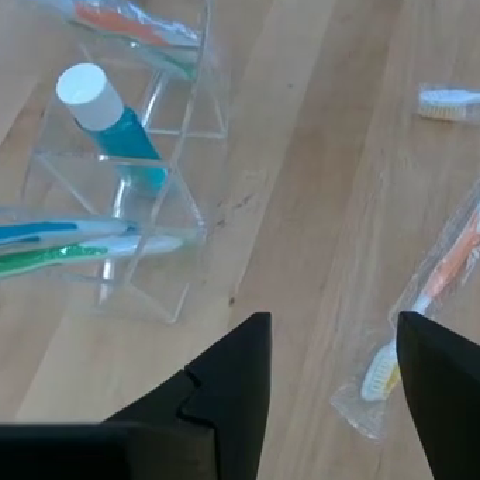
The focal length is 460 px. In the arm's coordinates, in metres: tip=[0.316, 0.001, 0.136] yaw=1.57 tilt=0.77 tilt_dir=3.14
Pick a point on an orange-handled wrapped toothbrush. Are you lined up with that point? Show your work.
Orange-handled wrapped toothbrush: at (451, 269)
Going straight down, the gripper lands at: (309, 393)
Error right in the image ≈ 0.082 m
Error up in the image ≈ 0.067 m
Image right, in the arm's axes = (cos(yaw), sin(yaw)) = (cos(1.57), sin(1.57)) = (0.001, 1.000)
Image up, in the arm's axes = (-sin(yaw), cos(yaw)) = (-1.000, 0.001)
Move = error right × image right + error up × image up = 0.082 × (0.001, 1.000) + 0.067 × (-1.000, 0.001) = (-0.067, 0.082) m
Target = tip + move = (0.316, 0.001) + (-0.067, 0.082) = (0.249, 0.083) m
Distance to move = √((-0.067)² + 0.082²) = 0.106 m
Lined up (within 0.02 m)? 0.106 ≥ 0.02, so no
